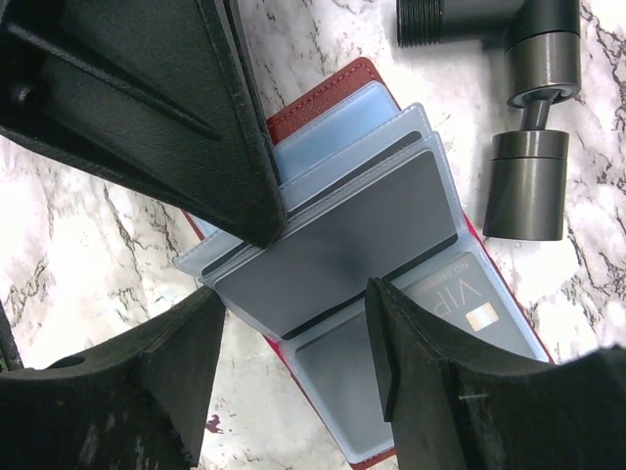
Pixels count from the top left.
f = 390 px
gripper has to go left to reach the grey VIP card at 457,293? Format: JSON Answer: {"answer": false}
